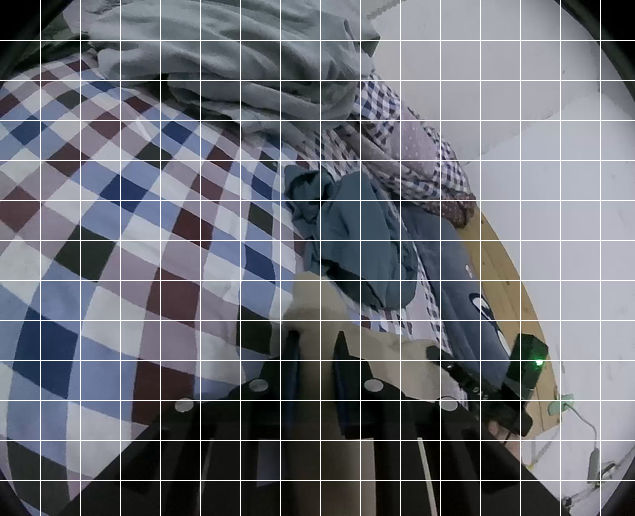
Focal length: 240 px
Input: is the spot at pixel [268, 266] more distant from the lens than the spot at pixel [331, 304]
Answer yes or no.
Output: yes
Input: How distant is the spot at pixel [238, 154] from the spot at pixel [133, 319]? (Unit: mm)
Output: approximately 189 millimetres
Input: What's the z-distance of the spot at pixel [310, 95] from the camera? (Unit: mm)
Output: approximately 269 millimetres
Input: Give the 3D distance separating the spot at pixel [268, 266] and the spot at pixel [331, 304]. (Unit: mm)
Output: approximately 56 millimetres
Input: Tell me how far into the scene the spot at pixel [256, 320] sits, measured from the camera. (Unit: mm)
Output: approximately 141 millimetres
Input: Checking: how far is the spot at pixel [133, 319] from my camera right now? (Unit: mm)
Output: approximately 80 millimetres
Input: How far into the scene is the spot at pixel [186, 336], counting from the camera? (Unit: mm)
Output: approximately 98 millimetres
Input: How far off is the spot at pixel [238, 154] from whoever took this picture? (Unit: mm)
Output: approximately 211 millimetres
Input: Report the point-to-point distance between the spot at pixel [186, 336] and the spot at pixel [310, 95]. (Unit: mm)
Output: approximately 327 millimetres
